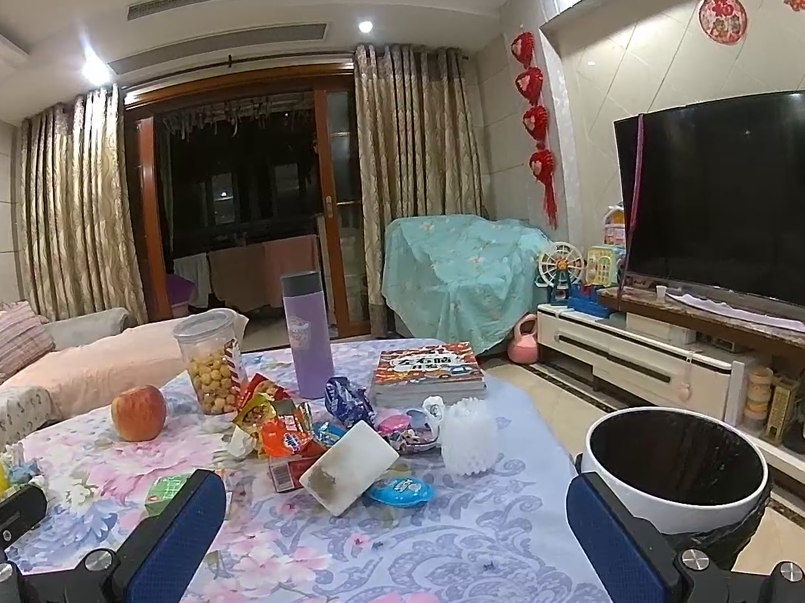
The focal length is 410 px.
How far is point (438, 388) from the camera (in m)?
0.562
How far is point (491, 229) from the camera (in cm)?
228.9
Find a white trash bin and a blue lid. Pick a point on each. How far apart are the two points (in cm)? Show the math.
White trash bin: pixel (677, 464), depth ≈ 37.5 cm
Blue lid: pixel (399, 489), depth ≈ 34.8 cm
Difference across the image ≈ 32.2 cm
Depth difference = 37.5 - 34.8 = 2.7 cm
Straight-line distance = sqrt(difference across the image^2 + depth difference^2) = sqrt(32.2^2 + 2.7^2) = 32.3 cm
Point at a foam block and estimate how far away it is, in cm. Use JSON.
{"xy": [349, 473], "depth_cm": 34.4}
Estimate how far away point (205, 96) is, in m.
2.264
